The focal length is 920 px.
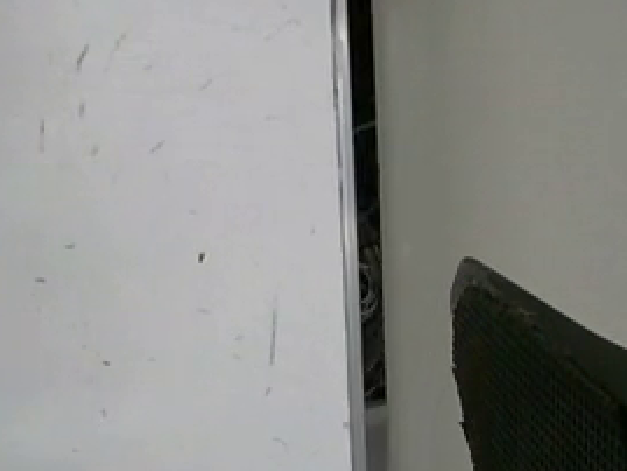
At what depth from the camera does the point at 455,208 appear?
1.887 feet

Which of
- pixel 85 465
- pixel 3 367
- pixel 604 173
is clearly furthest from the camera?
pixel 604 173

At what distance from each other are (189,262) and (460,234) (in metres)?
0.182

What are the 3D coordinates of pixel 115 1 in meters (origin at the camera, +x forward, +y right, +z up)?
(0.450, -0.101, 0.119)

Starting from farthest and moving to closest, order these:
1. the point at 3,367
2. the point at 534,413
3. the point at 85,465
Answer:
the point at 85,465 → the point at 3,367 → the point at 534,413

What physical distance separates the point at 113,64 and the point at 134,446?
0.192m

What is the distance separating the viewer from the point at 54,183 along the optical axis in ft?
1.407

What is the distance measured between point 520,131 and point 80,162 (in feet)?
0.834

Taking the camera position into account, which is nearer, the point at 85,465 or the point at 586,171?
the point at 85,465

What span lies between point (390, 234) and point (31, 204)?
270 mm

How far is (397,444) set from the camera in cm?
61.7

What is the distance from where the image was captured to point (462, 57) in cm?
56.8

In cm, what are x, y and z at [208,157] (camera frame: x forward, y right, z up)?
(48.7, -5.7, 4.2)

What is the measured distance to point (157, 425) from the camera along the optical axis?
466mm

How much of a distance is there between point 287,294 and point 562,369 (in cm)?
42.3

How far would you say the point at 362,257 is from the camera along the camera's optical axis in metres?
0.600

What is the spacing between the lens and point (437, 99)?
0.583 m

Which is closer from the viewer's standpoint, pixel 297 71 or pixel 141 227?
pixel 141 227

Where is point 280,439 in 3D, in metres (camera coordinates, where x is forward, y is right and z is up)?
(0.519, -0.019, -0.113)

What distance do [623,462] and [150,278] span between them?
0.393 meters

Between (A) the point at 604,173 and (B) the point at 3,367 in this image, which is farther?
(A) the point at 604,173

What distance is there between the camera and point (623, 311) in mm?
493

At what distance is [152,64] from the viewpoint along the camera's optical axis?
46.4cm
